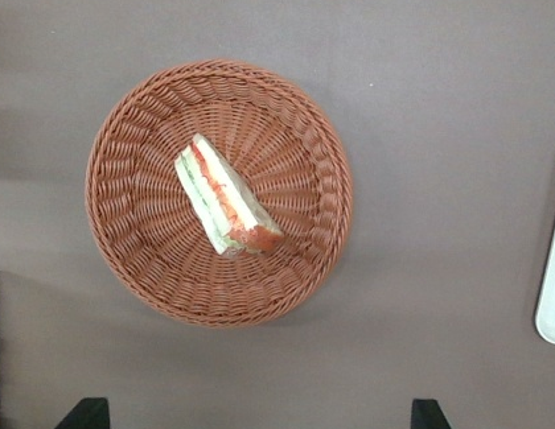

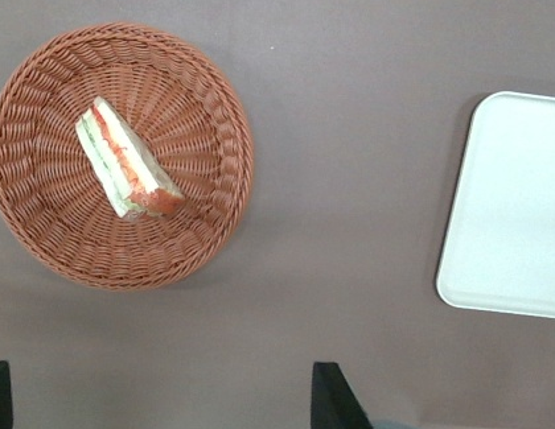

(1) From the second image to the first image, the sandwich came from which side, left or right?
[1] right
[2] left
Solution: 2
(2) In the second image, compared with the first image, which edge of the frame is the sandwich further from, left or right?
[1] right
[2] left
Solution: 1
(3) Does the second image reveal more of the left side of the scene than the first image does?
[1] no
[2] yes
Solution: 1
